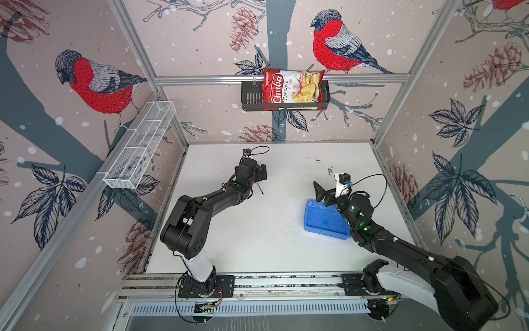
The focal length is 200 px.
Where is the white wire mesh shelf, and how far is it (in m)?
(126, 171), 0.709 m
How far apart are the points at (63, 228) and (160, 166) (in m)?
0.526
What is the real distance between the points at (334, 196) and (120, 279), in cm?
85.3
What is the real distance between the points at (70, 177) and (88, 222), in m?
0.168
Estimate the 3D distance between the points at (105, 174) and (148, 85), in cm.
49.2
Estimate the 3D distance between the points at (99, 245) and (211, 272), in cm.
38.1
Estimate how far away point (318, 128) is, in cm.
121.9
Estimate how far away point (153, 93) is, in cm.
95.5
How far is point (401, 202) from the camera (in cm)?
103.0
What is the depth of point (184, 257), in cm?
48.3
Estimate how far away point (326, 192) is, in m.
0.725
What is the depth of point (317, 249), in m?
0.838
